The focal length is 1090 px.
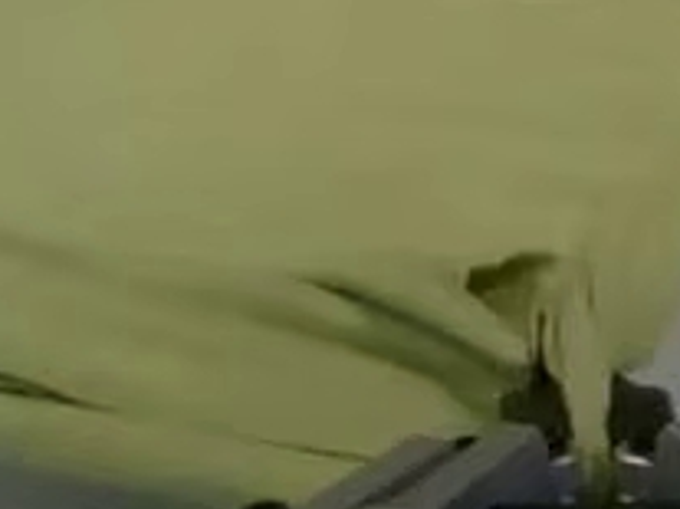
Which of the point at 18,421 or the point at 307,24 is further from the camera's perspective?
the point at 307,24

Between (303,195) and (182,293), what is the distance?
4.7cm

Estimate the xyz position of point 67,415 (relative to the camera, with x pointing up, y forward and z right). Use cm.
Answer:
(-3.4, 25.7, -5.7)

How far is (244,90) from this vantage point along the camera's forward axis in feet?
1.16

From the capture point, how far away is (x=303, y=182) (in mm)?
311

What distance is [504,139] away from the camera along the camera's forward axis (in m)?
0.32

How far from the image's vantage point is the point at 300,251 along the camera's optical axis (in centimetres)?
28.8

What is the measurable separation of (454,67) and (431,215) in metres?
0.07

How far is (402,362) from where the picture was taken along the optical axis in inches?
10.58

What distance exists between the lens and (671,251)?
279 mm

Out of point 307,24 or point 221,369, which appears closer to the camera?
point 221,369

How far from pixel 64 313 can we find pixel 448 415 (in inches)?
3.84

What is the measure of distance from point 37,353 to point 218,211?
0.197 ft

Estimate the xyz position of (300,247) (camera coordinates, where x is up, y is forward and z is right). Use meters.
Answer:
(0.002, 0.290, -0.009)

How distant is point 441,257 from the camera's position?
275 millimetres

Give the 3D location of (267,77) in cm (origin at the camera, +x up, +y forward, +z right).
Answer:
(5.7, 35.7, -2.2)

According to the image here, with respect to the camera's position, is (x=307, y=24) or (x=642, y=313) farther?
(x=307, y=24)

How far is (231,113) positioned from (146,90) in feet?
0.11

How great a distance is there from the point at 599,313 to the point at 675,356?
2.2 cm

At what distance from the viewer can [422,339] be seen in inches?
10.53

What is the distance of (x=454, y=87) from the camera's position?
339 mm
